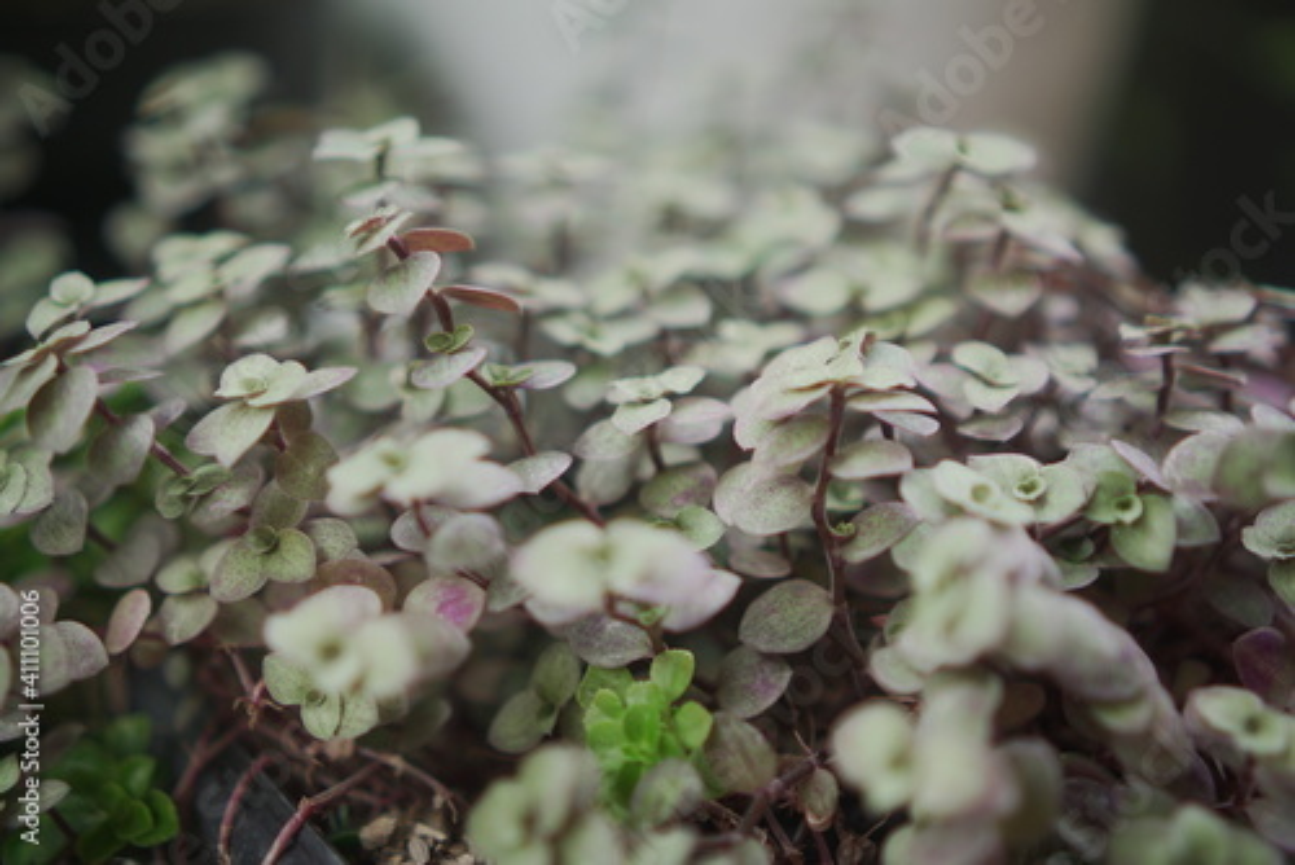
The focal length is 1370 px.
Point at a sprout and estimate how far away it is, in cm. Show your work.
Pixel: (620, 573)
Opposite edges: (514, 563), (736, 584)
Apparent span = sqrt((736 - 514)**2 + (584 - 563)**2) = 223 px
Physical span ~ 2.1 cm
Depth = focal length * physical span / apparent span = 1370 * 2.1 / 223 = 12.9 cm
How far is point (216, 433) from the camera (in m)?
0.155
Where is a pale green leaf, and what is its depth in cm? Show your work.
Pixel: (63, 410)
Opposite edges: (40, 444), (89, 369)
Apparent span = sqrt((89 - 40)**2 + (444 - 369)**2) = 90 px
Physical span ~ 1.0 cm
Depth = focal length * physical span / apparent span = 1370 * 1.0 / 90 = 15.2 cm
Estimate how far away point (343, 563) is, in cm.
15.6
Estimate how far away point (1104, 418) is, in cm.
18.5
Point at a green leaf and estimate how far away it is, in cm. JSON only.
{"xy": [876, 754], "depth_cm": 12.3}
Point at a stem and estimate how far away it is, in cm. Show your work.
Pixel: (501, 397)
Opposite edges: (392, 239), (594, 524)
Apparent span = sqrt((594 - 392)**2 + (524 - 239)**2) = 349 px
Physical span ~ 4.2 cm
Depth = focal length * physical span / apparent span = 1370 * 4.2 / 349 = 16.5 cm
